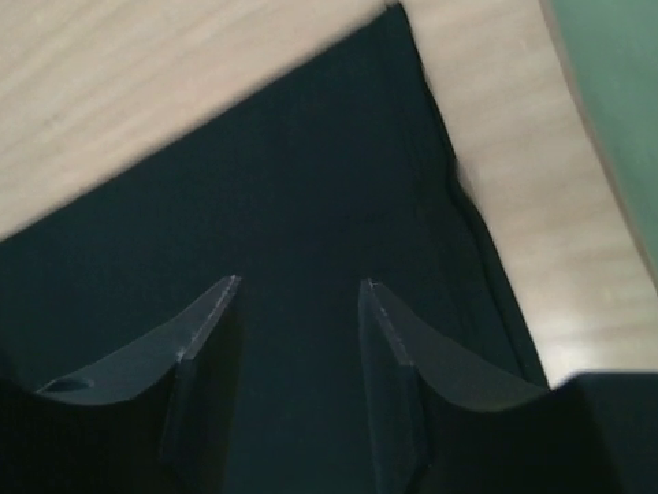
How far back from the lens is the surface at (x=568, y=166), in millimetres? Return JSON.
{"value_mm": 250}
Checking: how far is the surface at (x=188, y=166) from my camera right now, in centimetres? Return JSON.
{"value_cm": 36.2}
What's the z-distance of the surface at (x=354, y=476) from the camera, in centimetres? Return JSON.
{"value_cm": 31.9}
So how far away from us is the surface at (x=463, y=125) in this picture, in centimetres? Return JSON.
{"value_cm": 27.2}
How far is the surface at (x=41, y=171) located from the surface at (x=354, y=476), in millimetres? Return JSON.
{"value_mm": 352}
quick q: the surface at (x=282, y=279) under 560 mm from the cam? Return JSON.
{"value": true}
